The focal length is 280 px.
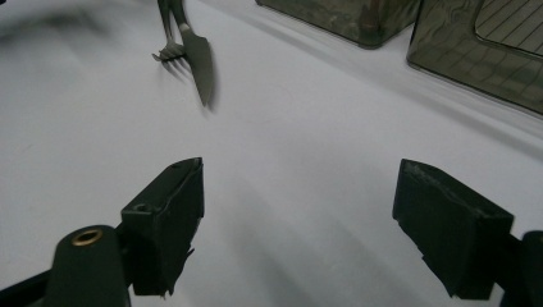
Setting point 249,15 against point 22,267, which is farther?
point 249,15

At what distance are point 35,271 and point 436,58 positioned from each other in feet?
0.807

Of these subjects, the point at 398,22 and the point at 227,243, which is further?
the point at 398,22

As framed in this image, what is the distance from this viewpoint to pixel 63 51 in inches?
10.89

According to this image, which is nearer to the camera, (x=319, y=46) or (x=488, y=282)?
(x=488, y=282)

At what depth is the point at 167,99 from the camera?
203 millimetres

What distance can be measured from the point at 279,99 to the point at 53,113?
0.575 feet

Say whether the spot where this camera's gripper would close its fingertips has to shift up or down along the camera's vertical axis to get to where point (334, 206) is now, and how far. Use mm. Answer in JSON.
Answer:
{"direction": "down", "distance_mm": 19}

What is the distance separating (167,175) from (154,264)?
25mm

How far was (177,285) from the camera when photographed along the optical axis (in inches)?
4.68

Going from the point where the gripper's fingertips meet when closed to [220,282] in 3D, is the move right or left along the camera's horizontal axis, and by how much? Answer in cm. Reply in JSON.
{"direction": "left", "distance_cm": 3.0}

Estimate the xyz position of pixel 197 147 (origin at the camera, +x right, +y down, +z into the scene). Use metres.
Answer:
(-0.044, -0.003, 0.168)

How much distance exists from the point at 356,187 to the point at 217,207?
0.070 meters

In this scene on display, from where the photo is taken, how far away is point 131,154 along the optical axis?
0.173 m

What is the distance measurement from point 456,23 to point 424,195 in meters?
0.129

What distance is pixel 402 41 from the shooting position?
0.209 metres

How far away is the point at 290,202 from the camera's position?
0.137m

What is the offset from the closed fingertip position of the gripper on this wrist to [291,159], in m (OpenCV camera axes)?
(0.002, -0.003, 0.041)

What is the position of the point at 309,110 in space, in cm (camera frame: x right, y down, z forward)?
(2.4, -2.7, 17.6)

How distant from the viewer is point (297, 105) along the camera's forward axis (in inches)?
7.10

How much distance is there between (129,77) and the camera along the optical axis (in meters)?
0.230

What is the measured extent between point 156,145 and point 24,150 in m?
0.098

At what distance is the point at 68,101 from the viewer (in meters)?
0.219

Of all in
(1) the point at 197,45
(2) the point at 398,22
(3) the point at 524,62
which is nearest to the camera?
(3) the point at 524,62

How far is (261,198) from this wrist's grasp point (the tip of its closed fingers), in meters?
0.035

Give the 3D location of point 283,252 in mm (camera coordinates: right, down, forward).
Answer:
(5, 43, 121)

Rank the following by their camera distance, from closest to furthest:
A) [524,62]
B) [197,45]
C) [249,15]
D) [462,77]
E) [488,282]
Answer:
1. [488,282]
2. [524,62]
3. [462,77]
4. [197,45]
5. [249,15]
